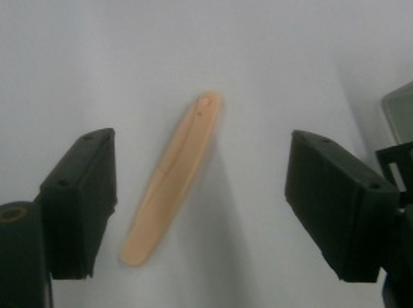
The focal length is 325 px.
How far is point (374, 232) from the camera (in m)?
0.069
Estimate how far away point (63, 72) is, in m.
0.152
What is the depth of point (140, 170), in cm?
14.4
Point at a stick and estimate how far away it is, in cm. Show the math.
Pixel: (173, 176)
Edge pixels: (127, 263), (216, 94)
Size in pixels = √((216 - 127)² + (263 - 94)²) = 191 px
Actual size ≈ 8.2 cm
Depth = focal length · actual size / size in pixels = 325 · 8.2 / 191 = 14.0 cm
